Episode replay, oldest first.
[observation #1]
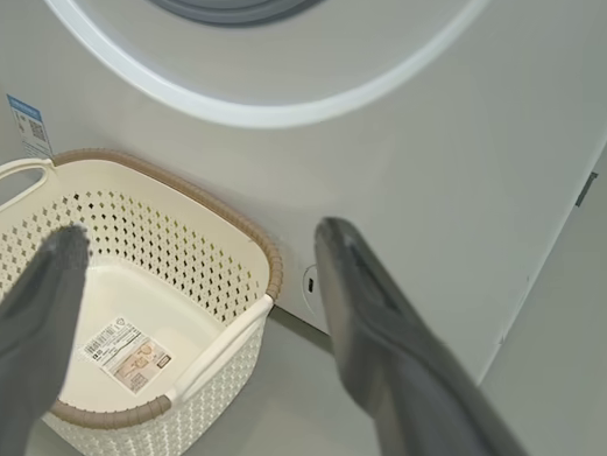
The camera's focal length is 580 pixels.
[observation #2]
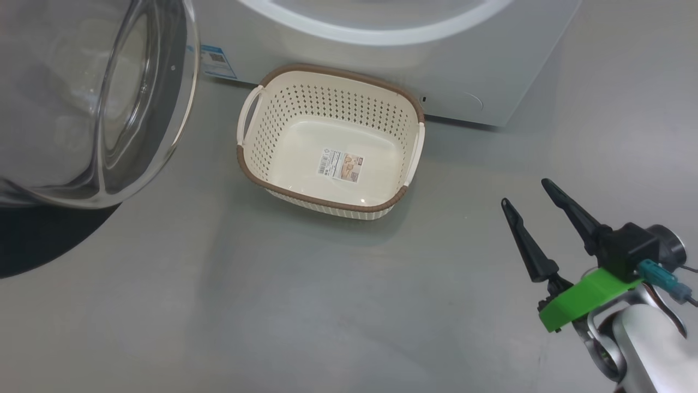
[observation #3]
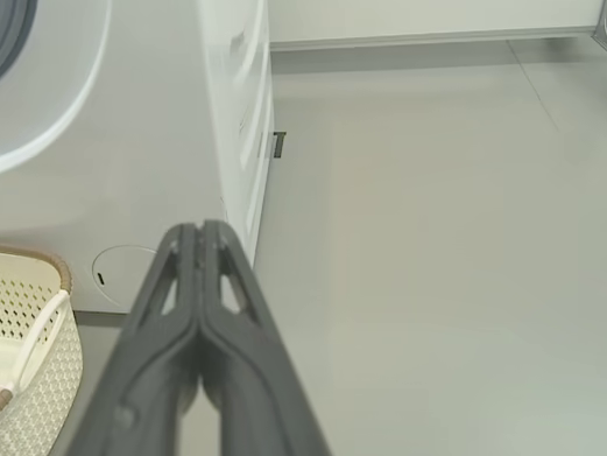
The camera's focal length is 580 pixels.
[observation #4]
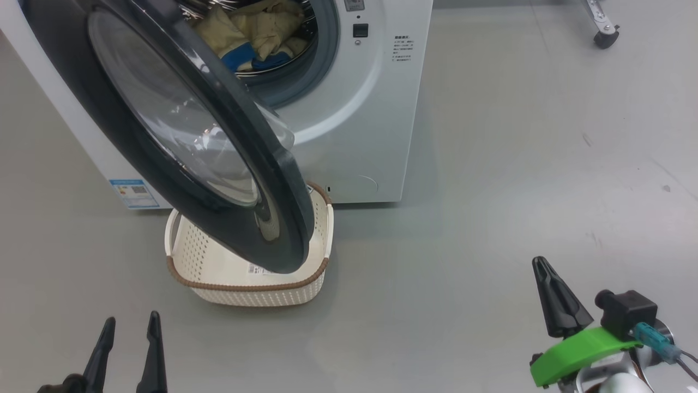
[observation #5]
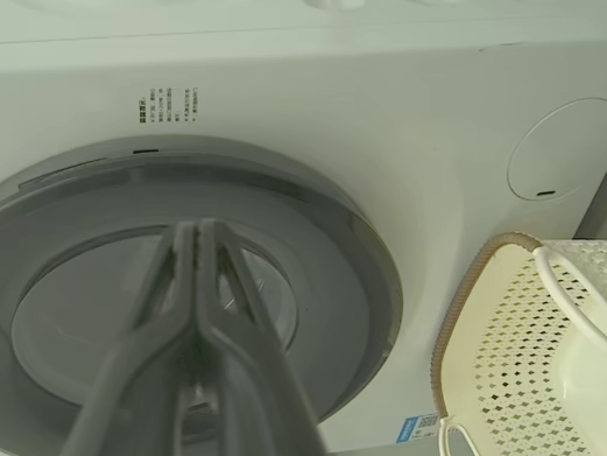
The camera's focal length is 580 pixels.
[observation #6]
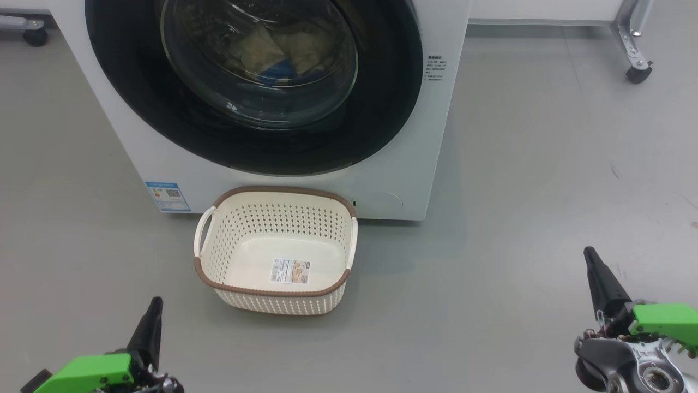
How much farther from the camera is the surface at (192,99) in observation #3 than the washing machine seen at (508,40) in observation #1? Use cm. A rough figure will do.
15 cm.

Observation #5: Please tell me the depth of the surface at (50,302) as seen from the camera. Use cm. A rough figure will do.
Around 50 cm.

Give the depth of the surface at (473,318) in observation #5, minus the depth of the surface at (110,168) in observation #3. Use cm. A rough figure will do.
17 cm.

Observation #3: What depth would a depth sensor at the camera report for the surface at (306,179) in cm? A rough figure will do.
Around 89 cm.

